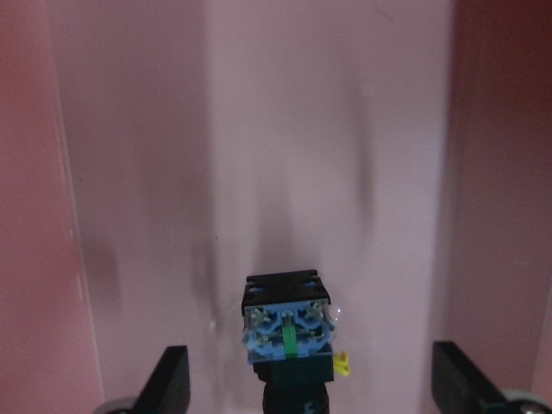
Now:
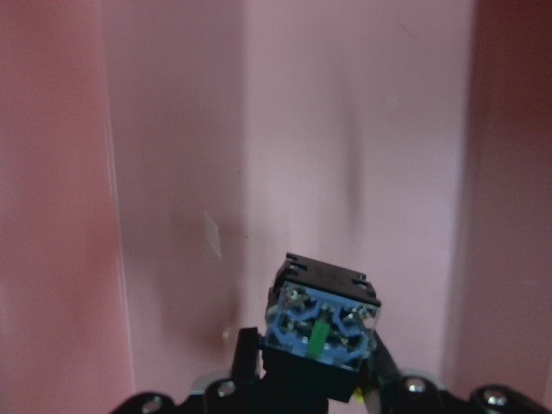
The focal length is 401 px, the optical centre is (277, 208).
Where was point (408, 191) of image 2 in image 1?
[387, 184]
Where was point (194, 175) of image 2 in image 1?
[157, 173]
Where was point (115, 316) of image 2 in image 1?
[77, 325]
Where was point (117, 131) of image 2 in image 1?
[70, 127]
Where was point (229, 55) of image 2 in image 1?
[190, 41]
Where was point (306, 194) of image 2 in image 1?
[279, 190]
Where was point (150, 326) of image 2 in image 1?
[117, 334]
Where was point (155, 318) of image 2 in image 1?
[122, 325]
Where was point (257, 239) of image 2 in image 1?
[228, 239]
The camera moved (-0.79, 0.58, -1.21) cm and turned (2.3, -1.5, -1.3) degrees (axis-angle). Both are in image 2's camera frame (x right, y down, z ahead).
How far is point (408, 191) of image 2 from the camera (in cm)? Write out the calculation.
In image 1: (387, 184)
Lens distortion: small
Corrected for the turn = (387, 184) rotated by (-2.3, 1.5, 1.3) degrees = (399, 203)
Shift in y = 203 - 191 = 12 px
Pixels from centre = 203 - 208 = -5 px
Depth = (focal length · move down - pixels from centre · move ahead) / shift = (401 · 0.58 - (-5) · (-1.21)) / 12 = (232.58 - 6.05) / 12 = 226.53 / 12 = 18.9 cm
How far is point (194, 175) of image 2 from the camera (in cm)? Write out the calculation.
In image 1: (157, 173)
Lens distortion: small
Corrected for the turn = (157, 173) rotated by (-2.3, 1.5, 1.3) degrees = (169, 187)
Shift in x = 169 - 194 = -25 px
Pixels from centre = 169 - 277 = -108 px
Depth = (focal length · move right - pixels from centre · move ahead) / shift = (401 · (-0.79) - (-108) · (-1.21)) / (-25) = (-316.79 - 130.68) / (-25) = -447.47 / (-25) = 17.9 cm
